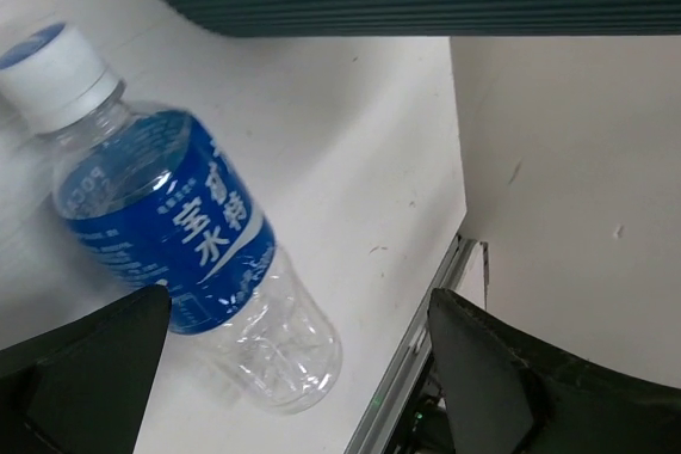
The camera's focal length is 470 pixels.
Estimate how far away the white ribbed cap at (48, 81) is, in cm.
14.1
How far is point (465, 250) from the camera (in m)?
0.691
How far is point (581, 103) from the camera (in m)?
0.531
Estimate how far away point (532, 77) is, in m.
0.540
